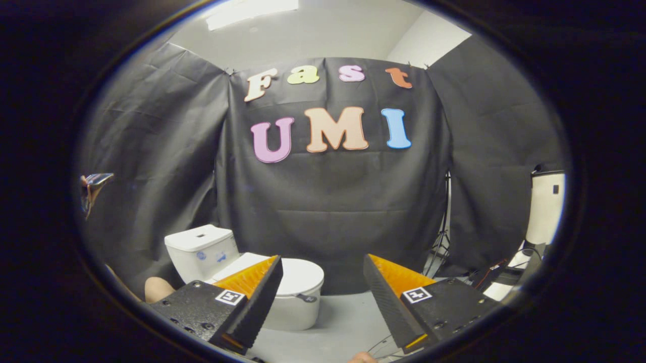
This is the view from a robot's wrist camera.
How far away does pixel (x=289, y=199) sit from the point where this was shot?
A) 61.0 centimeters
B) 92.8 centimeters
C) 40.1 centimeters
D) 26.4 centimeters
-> B
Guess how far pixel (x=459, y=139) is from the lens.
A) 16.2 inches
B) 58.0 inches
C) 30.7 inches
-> C
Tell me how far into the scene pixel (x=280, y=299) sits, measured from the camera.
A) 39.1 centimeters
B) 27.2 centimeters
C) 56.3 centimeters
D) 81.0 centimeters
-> A
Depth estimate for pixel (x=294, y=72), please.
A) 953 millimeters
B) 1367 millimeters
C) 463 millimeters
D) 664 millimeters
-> A
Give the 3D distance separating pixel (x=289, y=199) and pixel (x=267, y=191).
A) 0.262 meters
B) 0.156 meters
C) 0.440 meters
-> B
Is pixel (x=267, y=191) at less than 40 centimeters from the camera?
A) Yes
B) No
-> B
